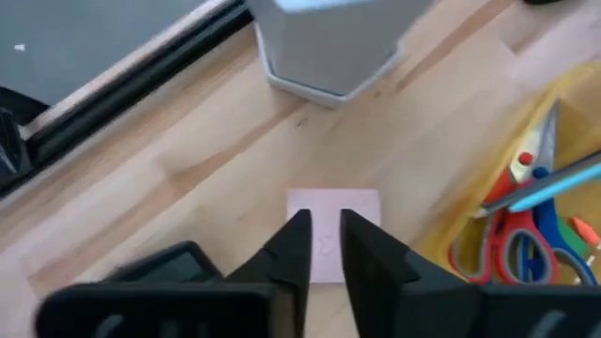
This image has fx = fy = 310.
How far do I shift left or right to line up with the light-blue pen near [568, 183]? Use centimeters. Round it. 20 cm to the right, approximately.
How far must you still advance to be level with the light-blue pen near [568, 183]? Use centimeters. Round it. Approximately 13 cm.
